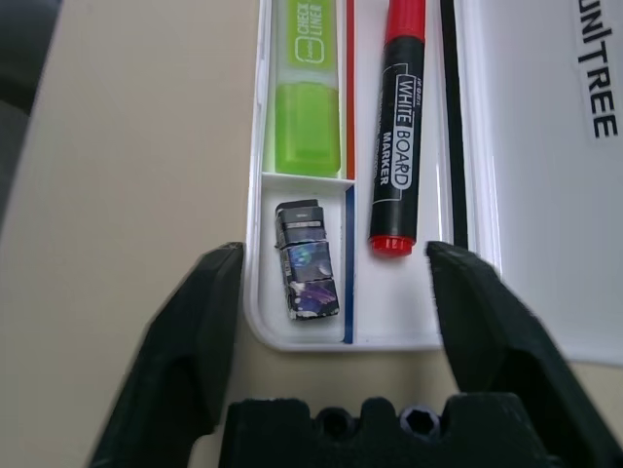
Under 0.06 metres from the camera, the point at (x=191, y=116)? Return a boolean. false
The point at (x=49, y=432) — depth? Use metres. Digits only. 0.119
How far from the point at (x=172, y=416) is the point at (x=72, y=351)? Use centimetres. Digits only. 7.6
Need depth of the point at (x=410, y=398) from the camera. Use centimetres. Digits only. 14.9
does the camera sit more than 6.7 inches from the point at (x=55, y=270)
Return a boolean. false
